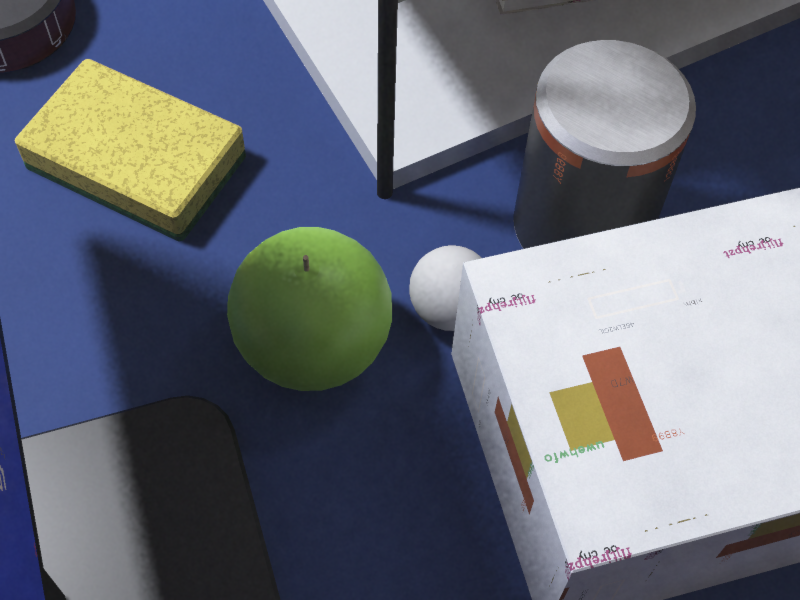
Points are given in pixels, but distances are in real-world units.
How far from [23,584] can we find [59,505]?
6.34 inches

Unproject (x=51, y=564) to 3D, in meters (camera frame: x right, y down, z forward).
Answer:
(-0.156, 0.119, 0.535)

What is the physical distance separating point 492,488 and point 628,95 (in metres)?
0.195

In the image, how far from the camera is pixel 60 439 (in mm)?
565

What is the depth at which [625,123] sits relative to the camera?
0.540 metres

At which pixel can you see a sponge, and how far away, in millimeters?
(132, 148), 632 millimeters

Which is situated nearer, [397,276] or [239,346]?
[239,346]

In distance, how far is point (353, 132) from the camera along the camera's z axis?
66.0 cm

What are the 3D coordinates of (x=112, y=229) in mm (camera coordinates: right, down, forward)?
(-154, -38, 636)

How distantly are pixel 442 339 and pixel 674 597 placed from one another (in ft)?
0.551

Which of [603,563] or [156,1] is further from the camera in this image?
[156,1]

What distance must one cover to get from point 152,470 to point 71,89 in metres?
0.225

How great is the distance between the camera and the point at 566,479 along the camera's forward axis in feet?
1.559

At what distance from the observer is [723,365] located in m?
0.502

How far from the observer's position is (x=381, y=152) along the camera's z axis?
0.614 metres

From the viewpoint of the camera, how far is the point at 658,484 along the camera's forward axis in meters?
0.475

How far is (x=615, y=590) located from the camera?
0.501 metres
